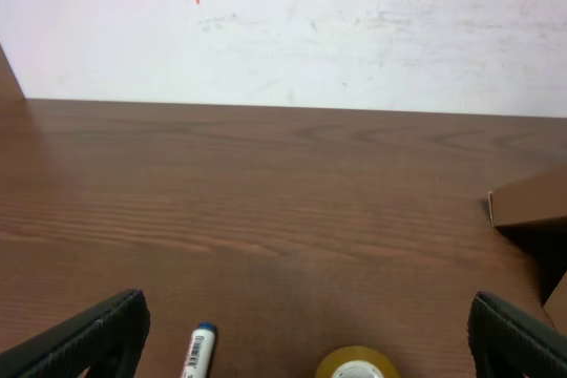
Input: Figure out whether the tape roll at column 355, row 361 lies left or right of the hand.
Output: Right
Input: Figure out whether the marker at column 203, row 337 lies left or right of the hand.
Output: Left
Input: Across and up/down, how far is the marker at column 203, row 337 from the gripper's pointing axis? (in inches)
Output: Left 2.6 in and down 4.7 in
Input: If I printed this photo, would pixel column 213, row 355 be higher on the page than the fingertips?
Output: No
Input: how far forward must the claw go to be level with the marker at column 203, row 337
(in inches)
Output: Approx. 3.6 in
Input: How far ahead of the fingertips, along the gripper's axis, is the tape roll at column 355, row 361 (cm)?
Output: Approx. 7.4 cm
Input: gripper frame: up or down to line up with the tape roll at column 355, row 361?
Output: Down
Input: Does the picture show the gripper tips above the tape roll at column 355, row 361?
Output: Yes
